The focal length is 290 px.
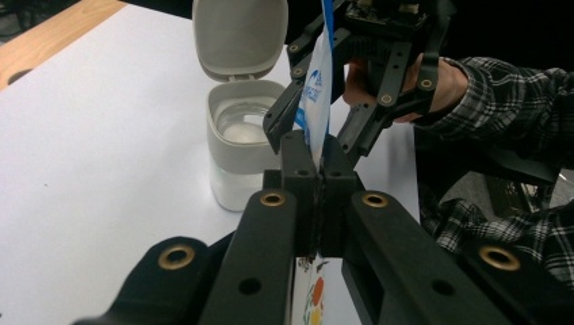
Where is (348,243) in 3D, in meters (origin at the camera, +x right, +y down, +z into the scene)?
(0.017, 0.023, 0.083)

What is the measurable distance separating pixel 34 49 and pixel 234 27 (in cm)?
38.6

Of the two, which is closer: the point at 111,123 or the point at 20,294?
the point at 20,294

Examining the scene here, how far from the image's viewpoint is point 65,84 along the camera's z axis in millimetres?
365

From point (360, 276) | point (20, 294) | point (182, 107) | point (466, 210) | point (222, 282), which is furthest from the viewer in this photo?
point (466, 210)

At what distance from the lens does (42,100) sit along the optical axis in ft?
1.126

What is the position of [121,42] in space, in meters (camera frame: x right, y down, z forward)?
(-0.247, -0.179, 0.434)

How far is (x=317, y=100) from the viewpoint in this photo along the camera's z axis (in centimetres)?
10.7

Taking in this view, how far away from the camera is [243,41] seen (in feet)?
0.801

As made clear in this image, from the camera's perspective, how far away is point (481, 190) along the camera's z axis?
1.241m

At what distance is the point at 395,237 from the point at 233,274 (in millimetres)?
35

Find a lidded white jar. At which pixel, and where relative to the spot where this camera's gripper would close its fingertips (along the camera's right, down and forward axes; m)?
(241, 145), offset (-0.043, -0.015, 0.103)

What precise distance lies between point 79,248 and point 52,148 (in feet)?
0.412

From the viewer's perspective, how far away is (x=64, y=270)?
23.7 centimetres

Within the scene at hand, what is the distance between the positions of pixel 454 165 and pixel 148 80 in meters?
0.472

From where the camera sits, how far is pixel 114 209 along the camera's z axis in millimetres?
275

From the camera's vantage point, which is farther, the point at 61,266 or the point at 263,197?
the point at 61,266

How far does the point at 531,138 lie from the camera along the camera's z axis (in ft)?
1.035
